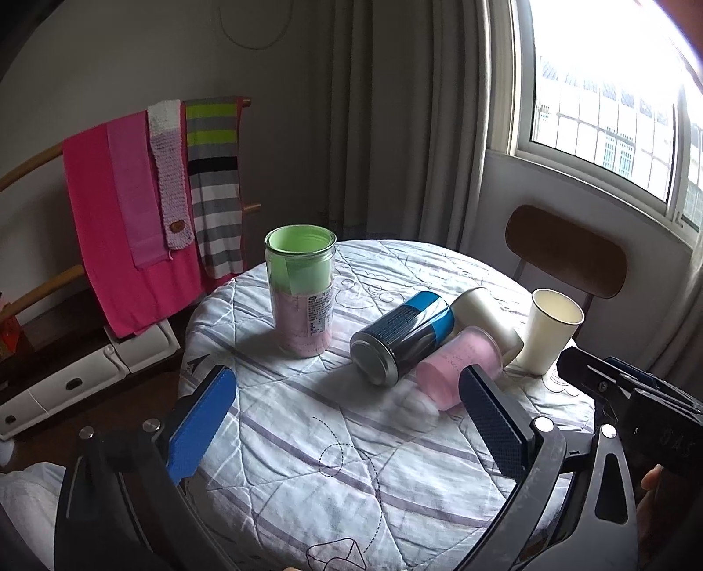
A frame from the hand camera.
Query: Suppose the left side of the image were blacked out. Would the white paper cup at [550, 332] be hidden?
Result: no
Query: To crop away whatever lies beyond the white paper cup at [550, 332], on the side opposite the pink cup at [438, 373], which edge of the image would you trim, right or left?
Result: right
